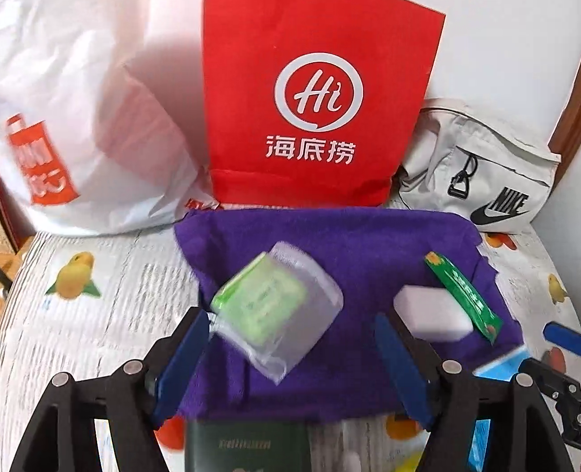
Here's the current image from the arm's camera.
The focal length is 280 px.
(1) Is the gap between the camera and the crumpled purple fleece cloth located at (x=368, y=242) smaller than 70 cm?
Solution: Yes
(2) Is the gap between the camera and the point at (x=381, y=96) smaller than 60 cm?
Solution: Yes
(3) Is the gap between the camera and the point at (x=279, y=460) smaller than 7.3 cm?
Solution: No
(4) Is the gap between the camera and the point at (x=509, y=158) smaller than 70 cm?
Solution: Yes
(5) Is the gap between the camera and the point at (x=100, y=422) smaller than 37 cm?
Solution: Yes
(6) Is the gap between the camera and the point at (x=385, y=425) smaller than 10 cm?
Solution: No
